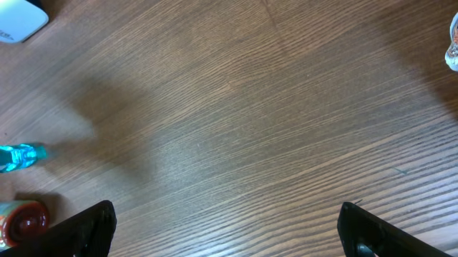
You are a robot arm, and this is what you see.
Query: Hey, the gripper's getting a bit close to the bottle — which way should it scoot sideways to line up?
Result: Left.
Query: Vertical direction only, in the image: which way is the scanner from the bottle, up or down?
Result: Up.
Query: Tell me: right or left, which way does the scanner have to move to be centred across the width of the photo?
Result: Right.
